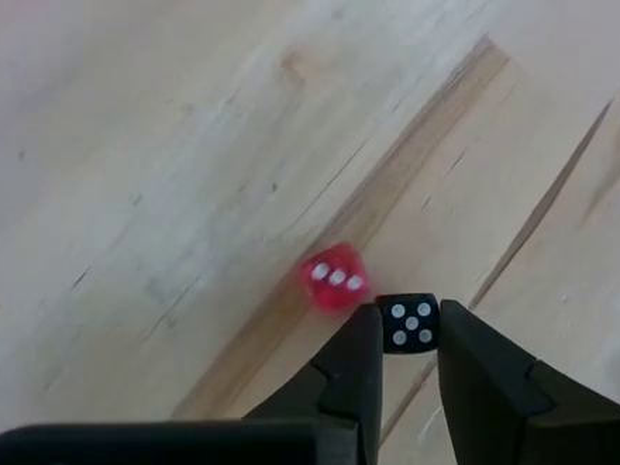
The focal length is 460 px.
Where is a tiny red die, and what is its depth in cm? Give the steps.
Location: (334, 274)
Edges: (309, 293), (363, 266)
Size in pixels = sqrt((363 - 309)^2 + (293 - 266)^2) = 60 px
Actual size ≈ 1.4 cm
Depth = focal length * actual size / size in pixels = 460 * 1.4 / 60 = 10.7 cm
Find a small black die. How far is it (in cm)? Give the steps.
Location: (409, 310)
Edges: (407, 295), (407, 352)
Size in pixels = 352 - 295 = 57 px
Actual size ≈ 1.3 cm
Depth = focal length * actual size / size in pixels = 460 * 1.3 / 57 = 10.5 cm
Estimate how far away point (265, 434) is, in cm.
3.5
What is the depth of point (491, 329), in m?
0.09
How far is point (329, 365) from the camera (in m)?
0.07
